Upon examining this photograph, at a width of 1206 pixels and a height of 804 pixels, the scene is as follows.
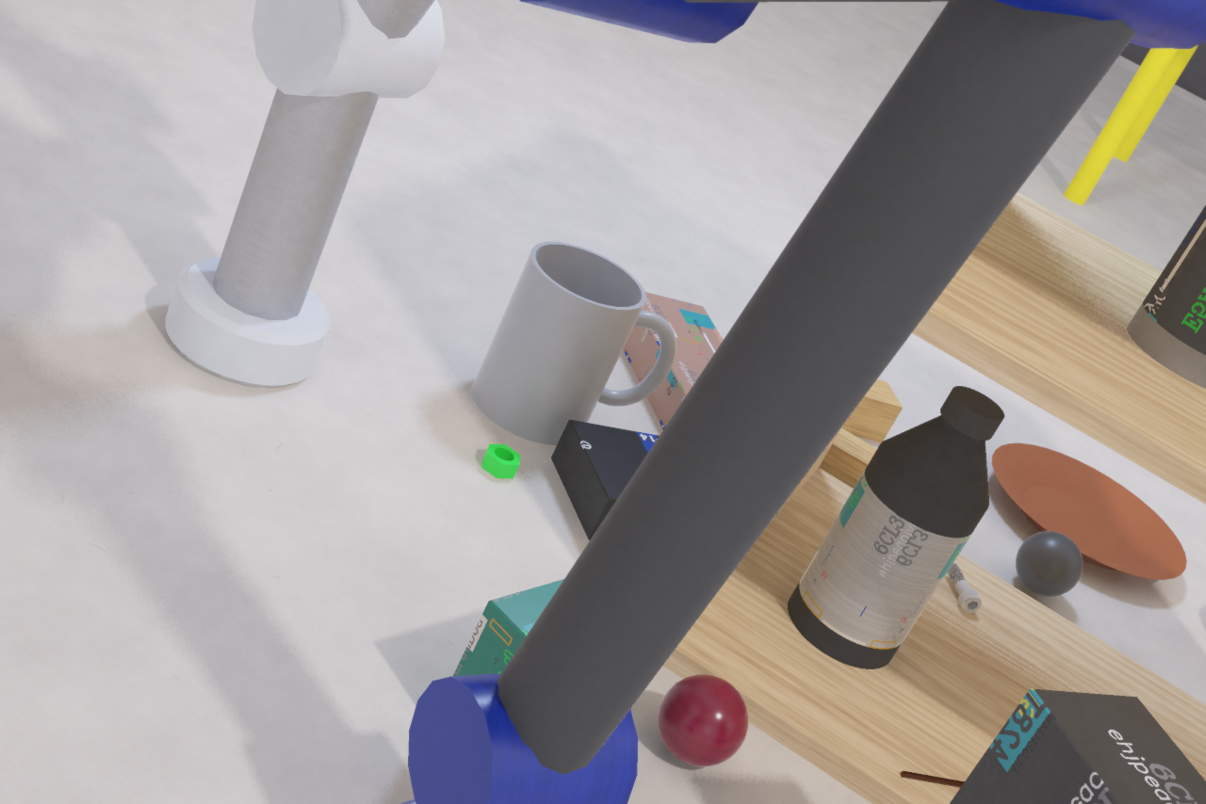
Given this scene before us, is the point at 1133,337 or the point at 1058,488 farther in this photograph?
the point at 1058,488

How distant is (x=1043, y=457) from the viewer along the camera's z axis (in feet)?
3.98

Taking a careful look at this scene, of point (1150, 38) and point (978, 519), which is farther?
point (978, 519)

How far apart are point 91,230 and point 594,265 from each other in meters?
0.30

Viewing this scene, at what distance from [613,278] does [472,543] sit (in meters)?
0.21

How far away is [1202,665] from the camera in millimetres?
1062

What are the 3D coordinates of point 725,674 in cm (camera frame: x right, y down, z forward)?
(6.2, 13.8, 80.8)

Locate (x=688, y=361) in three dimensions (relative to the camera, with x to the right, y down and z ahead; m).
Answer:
(0.056, -0.027, 1.057)

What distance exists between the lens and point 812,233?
1.426ft

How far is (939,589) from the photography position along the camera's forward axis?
0.97 m

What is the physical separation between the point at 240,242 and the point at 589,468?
0.23 m

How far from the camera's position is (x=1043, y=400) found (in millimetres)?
696

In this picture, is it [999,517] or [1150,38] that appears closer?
[1150,38]

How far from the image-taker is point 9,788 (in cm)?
58.6

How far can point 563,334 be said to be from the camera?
91.8cm

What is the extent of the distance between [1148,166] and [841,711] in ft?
5.77

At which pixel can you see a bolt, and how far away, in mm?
(964,590), 968 mm

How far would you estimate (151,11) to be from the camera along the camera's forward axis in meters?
1.28
